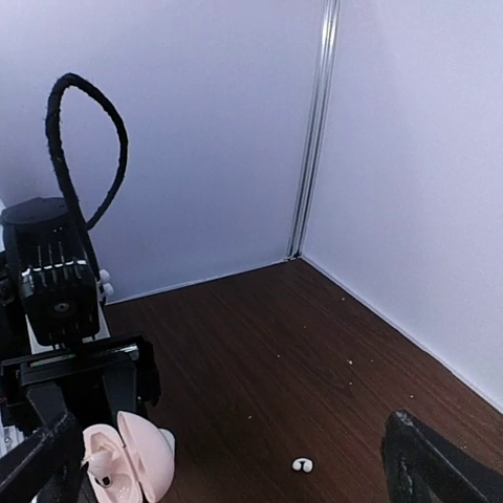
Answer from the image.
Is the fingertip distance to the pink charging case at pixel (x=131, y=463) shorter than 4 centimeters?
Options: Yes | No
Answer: No
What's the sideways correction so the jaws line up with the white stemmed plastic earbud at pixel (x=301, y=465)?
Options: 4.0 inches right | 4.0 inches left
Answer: 4.0 inches right
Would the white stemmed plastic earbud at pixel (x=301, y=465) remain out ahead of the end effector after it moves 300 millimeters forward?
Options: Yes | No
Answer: No
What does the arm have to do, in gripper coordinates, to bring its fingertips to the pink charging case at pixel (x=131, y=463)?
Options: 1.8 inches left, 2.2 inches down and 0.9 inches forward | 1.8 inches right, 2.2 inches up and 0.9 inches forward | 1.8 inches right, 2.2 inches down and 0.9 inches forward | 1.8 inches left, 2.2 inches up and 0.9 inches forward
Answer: 1.8 inches left, 2.2 inches down and 0.9 inches forward
